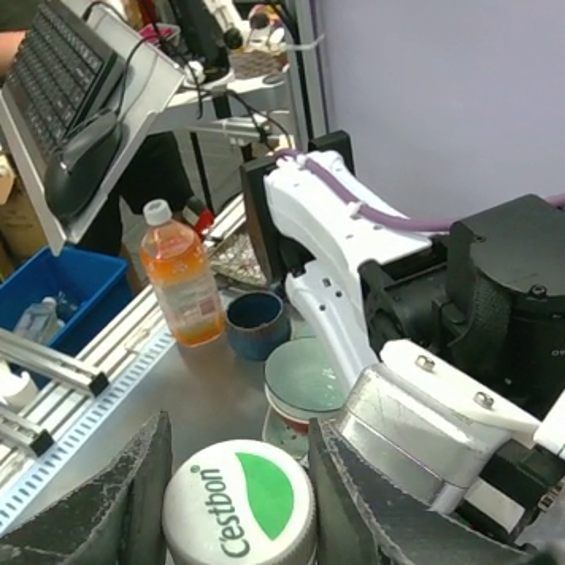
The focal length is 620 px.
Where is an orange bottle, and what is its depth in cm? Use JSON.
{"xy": [175, 261], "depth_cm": 76.1}
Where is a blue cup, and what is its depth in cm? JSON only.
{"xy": [259, 324], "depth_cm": 83.4}
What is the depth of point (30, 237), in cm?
241.2
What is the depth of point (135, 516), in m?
0.095
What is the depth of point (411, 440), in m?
0.168
